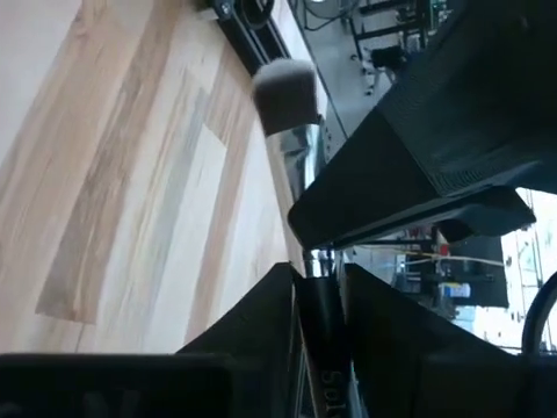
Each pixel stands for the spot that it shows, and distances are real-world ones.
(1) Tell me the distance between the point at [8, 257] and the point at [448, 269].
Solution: ~334.9 centimetres
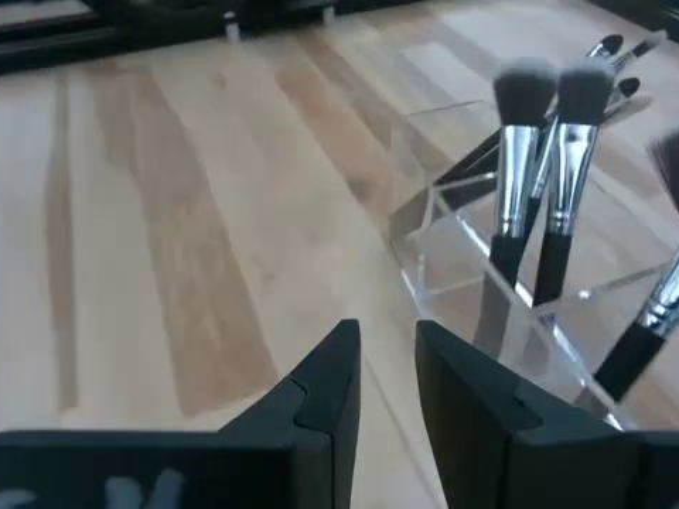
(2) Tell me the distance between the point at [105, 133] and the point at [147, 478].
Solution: ~37.9 centimetres
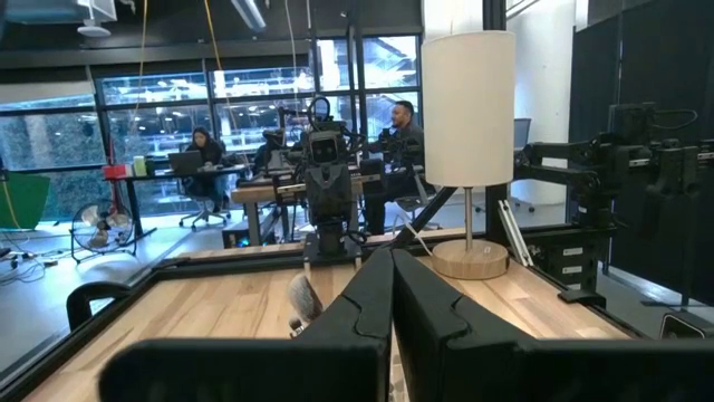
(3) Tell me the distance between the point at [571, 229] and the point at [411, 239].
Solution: ~38.3 centimetres
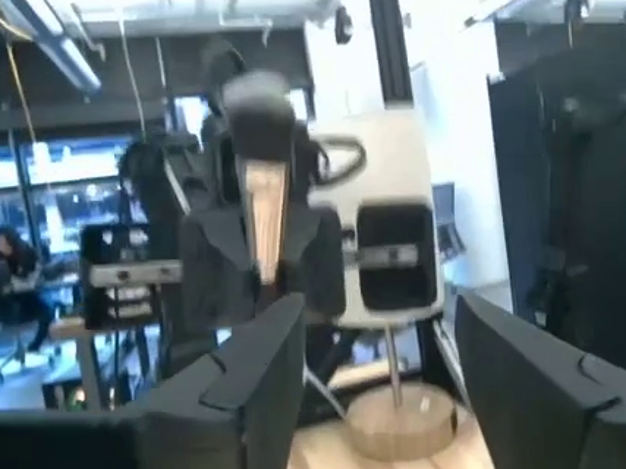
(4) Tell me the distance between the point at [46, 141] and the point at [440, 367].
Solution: ~438.0 centimetres
